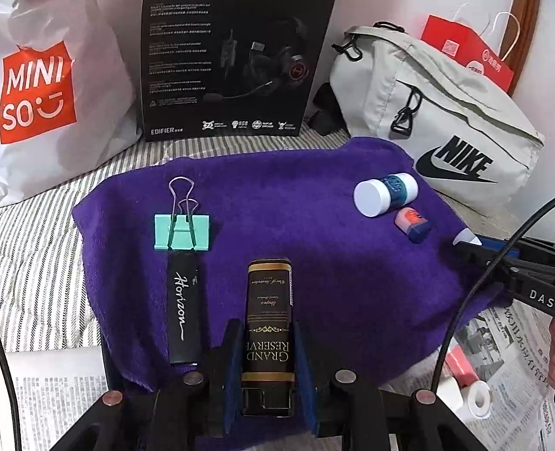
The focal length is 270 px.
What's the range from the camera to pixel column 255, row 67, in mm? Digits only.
273

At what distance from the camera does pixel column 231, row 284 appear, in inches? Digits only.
7.0

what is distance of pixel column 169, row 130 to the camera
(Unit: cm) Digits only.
29.7

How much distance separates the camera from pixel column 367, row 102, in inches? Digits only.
12.1

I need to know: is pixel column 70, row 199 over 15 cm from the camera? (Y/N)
Y

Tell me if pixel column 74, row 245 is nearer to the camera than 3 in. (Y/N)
N

